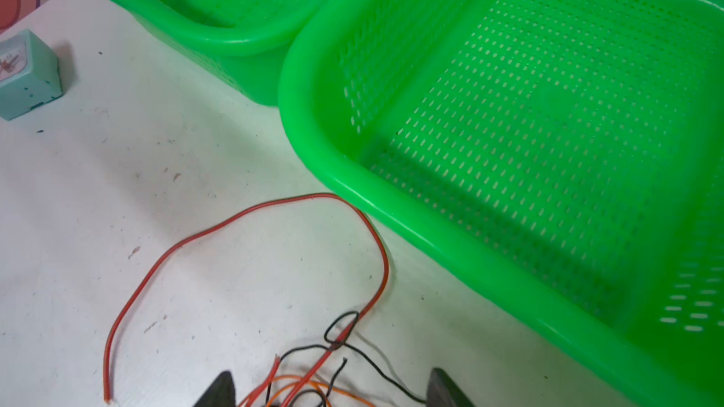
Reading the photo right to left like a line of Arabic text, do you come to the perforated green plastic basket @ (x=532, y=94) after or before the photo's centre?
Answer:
Before
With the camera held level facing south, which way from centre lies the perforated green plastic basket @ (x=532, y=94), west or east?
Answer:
West
